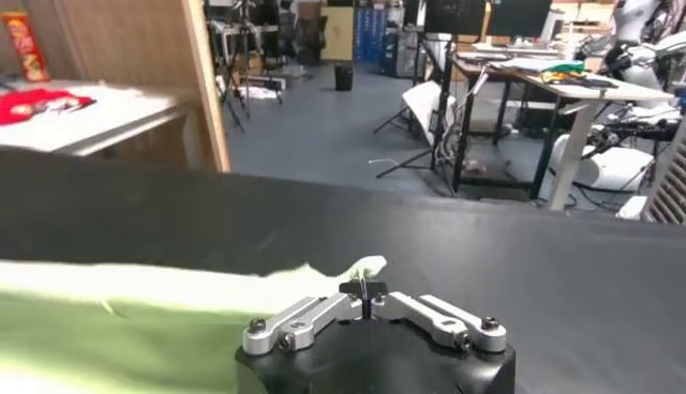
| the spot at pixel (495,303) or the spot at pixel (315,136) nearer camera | the spot at pixel (495,303) |
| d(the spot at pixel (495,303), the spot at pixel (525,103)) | 356.2 centimetres |
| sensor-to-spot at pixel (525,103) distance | 334.0 centimetres |
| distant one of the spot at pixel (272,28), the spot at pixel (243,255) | the spot at pixel (272,28) |
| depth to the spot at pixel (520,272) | 36.3 centimetres |
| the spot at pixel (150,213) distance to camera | 45.2 centimetres |
